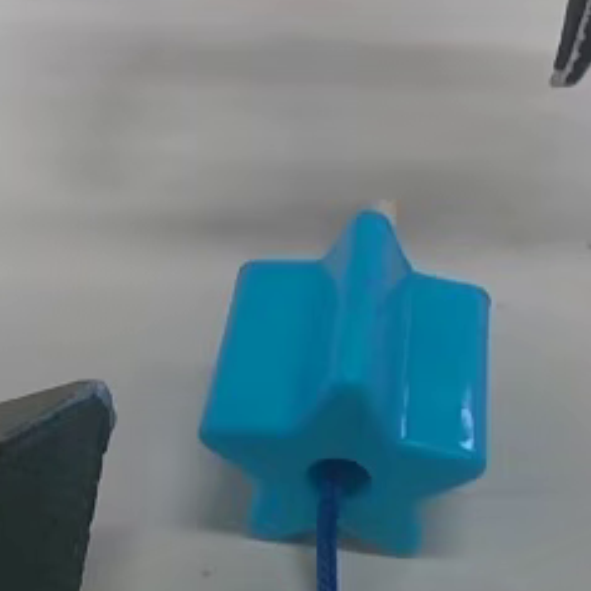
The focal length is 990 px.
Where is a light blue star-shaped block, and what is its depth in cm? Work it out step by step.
Location: (352, 357)
Opposite edges: (218, 362), (486, 393)
Apparent span = sqrt((486 - 218)^2 + (393 - 362)^2) = 270 px
Actual span ≈ 3.0 cm
Distance = focal length * actual span / apparent span = 990 * 3.0 / 270 = 11.0 cm
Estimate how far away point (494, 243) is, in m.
0.161
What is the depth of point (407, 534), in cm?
11.5
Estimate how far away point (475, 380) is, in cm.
11.0
